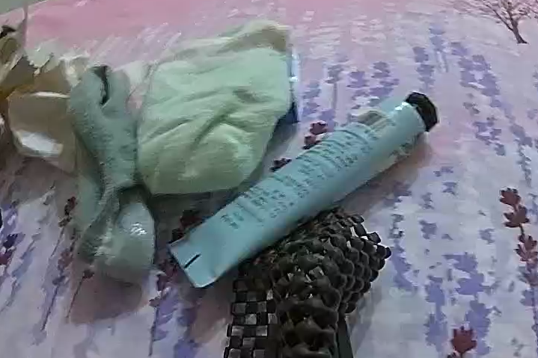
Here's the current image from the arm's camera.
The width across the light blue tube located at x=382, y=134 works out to 2 centimeters.
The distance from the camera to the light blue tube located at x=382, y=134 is 17 centimeters.
